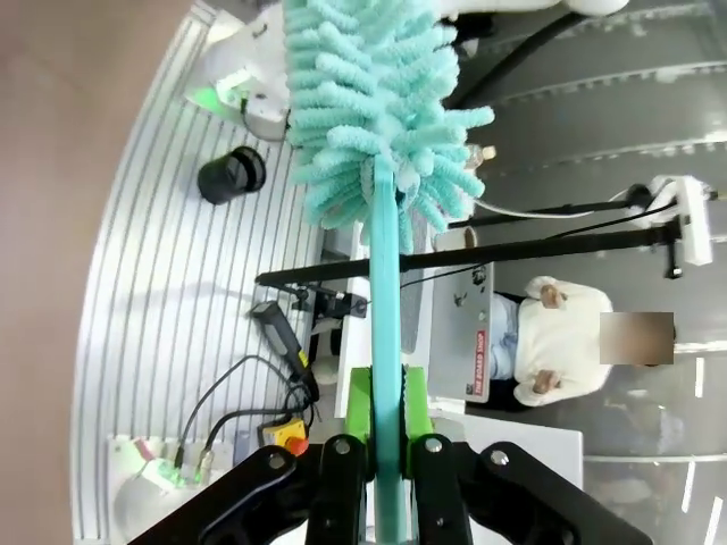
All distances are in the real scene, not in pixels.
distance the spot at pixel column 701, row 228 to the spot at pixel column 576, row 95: 261 cm
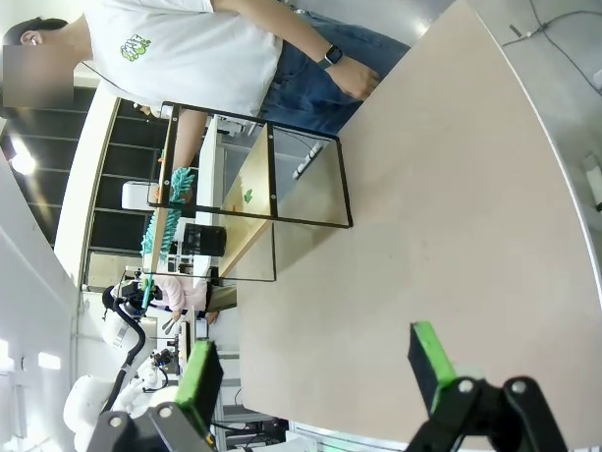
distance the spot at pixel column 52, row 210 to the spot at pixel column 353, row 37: 631 cm
